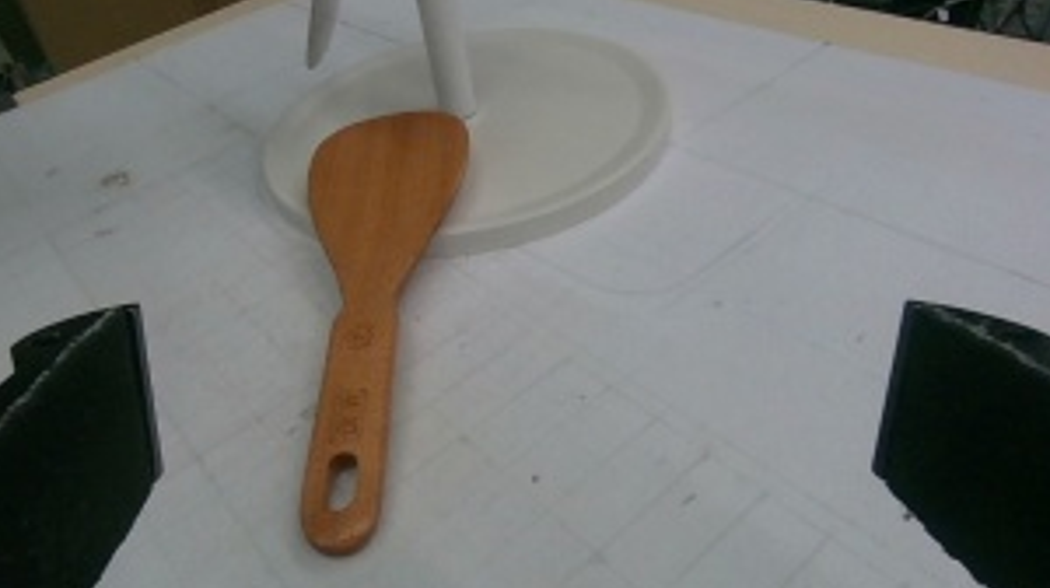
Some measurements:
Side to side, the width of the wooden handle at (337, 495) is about 0.9 inches.
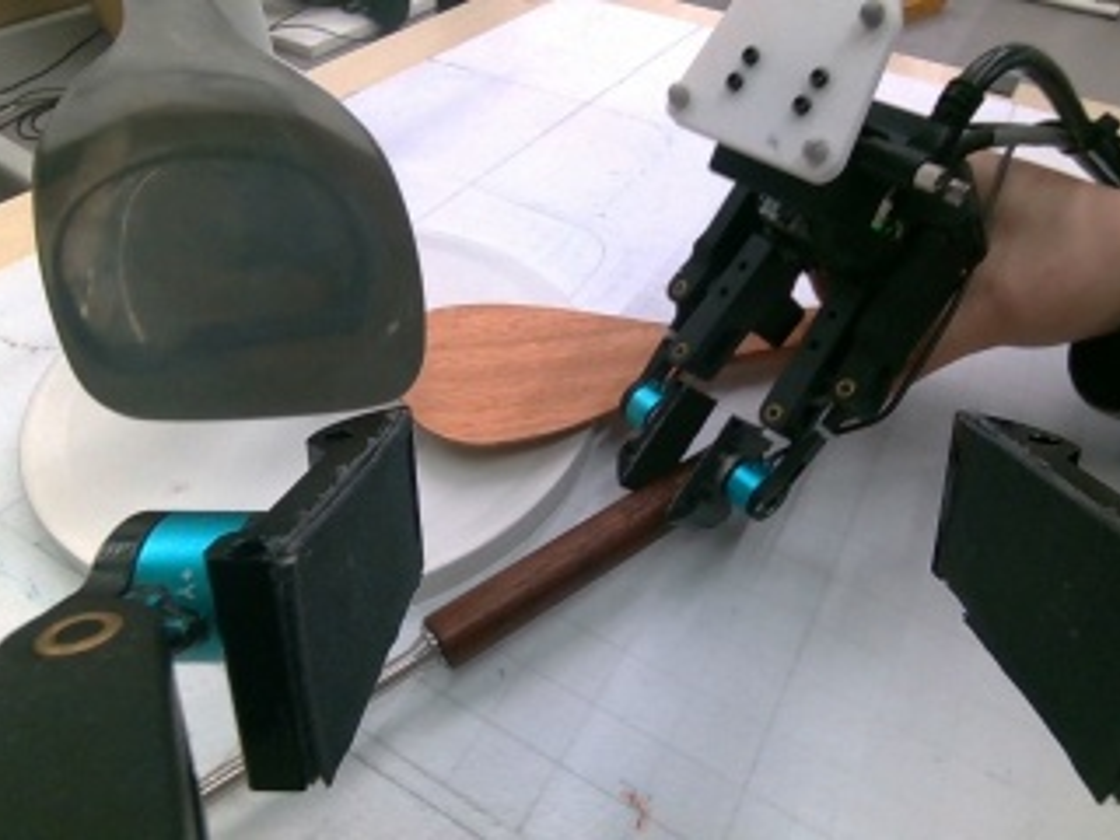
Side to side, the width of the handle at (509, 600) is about 0.7 inches.
